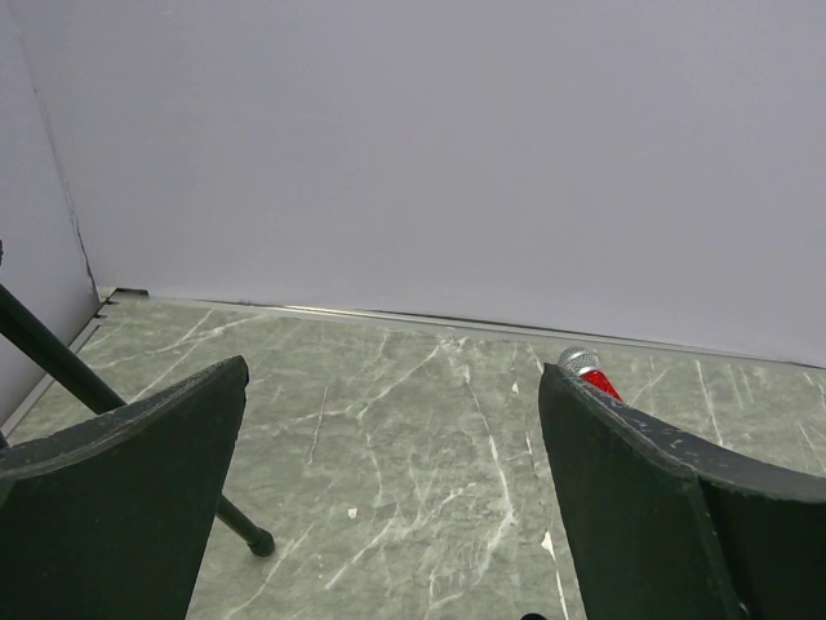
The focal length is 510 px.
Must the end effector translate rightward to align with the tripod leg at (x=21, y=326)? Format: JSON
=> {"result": false}
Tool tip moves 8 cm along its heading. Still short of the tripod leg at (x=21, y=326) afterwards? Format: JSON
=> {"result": false}
